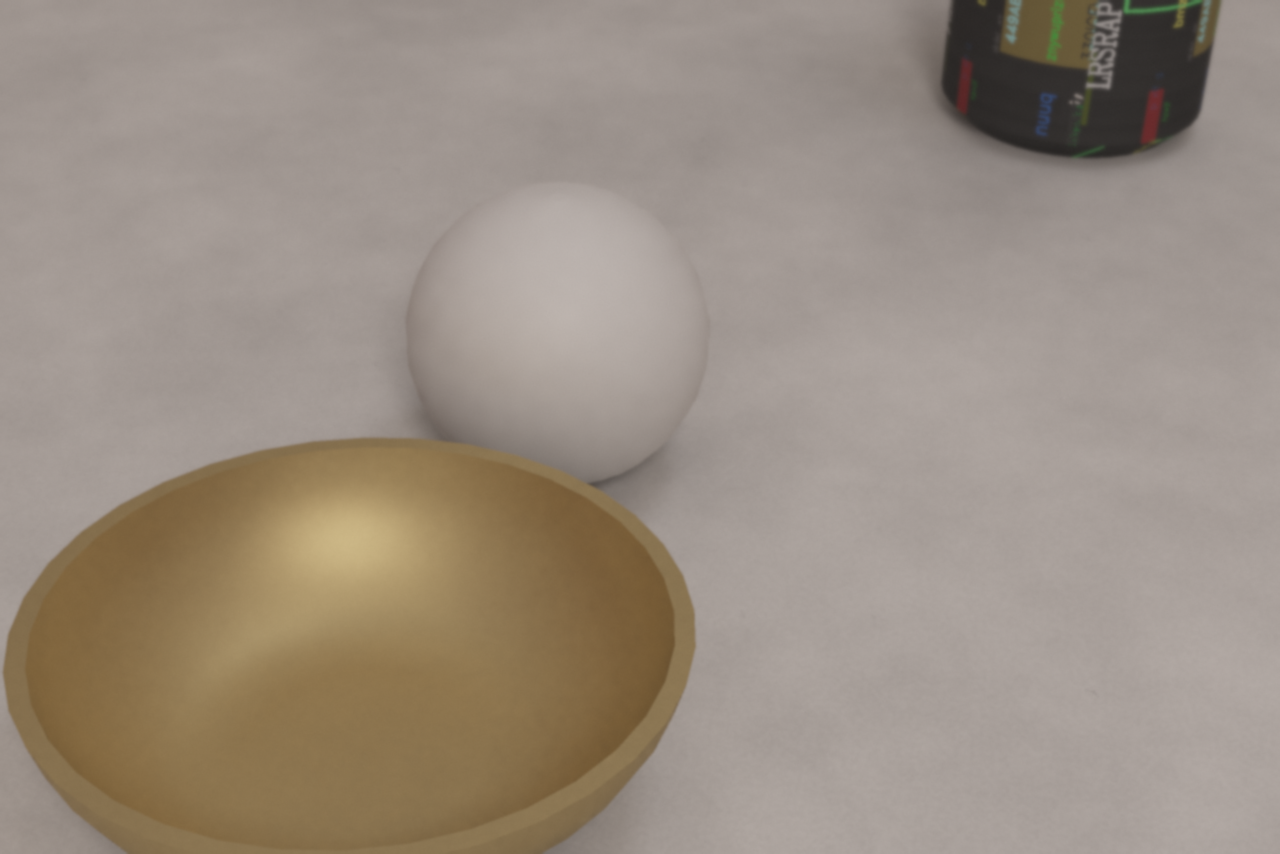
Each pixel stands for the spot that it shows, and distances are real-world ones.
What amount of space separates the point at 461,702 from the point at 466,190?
0.618ft

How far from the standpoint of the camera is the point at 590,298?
1.106 feet

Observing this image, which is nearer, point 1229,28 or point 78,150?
point 78,150

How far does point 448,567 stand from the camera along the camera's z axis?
330 mm

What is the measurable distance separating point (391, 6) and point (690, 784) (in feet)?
1.07

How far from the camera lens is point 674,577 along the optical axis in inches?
11.87

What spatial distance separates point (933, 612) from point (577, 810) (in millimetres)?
99

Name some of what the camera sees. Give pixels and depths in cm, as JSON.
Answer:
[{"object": "bowl", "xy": [351, 655], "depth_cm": 32.2}]

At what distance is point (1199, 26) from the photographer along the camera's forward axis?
1.580ft

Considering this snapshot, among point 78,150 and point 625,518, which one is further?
point 78,150

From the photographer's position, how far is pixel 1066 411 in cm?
39.7

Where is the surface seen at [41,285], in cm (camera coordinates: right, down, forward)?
(-12.7, -3.0, 43.0)

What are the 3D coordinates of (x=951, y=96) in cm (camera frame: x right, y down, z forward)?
(7.8, -8.3, 50.7)

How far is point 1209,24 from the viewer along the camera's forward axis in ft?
1.59

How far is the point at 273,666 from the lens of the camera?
31.9cm

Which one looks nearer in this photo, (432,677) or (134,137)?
(432,677)

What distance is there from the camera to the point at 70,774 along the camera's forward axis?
26.3cm

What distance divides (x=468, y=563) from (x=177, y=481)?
48 mm
